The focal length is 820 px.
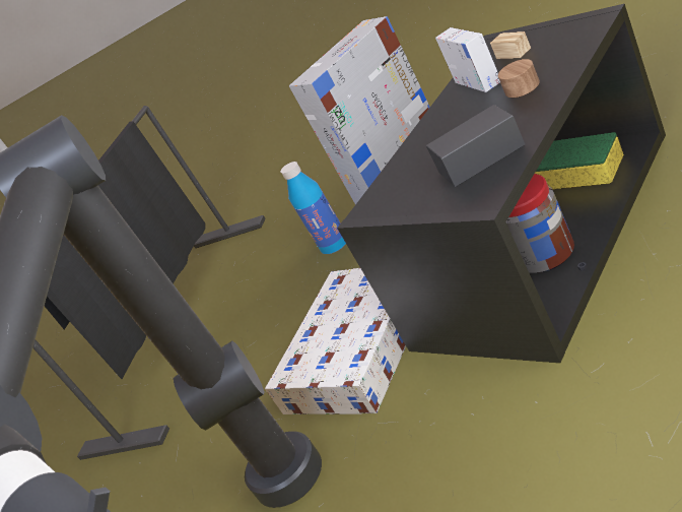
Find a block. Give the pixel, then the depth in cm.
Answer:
[510,45], 111.4 cm

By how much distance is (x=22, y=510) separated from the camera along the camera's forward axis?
47.6 cm

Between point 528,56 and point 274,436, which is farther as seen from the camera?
point 528,56

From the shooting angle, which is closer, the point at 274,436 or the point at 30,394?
the point at 274,436

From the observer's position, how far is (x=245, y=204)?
1.707m

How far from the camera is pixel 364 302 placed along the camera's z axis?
1.128m

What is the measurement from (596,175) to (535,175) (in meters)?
0.149

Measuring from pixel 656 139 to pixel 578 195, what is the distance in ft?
0.461

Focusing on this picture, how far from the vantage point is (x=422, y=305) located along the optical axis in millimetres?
1002

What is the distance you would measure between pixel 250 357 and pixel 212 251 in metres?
0.404

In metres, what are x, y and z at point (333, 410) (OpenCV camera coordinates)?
(-0.010, 0.198, 1.053)

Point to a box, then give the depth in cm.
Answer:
(475, 144), 91.3 cm

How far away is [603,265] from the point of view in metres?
1.036

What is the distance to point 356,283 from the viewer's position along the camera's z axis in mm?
1173

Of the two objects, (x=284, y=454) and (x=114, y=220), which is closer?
(x=114, y=220)

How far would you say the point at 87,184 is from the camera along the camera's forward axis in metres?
0.747

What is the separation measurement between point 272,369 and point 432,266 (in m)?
0.363

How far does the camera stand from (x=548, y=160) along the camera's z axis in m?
1.185

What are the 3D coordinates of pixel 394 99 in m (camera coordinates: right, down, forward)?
(0.086, -0.252, 1.325)
